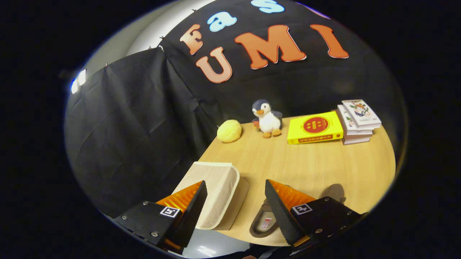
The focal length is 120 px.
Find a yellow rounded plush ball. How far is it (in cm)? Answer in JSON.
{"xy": [229, 131], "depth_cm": 72.8}
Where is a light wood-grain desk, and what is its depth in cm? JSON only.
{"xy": [324, 169], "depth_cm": 33.4}
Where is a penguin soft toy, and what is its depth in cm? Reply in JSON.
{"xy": [267, 118], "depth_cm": 62.7}
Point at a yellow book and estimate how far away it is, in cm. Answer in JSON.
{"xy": [314, 127], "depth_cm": 46.1}
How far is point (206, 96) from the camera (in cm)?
104.6
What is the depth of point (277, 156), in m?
0.512
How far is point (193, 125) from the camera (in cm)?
113.7
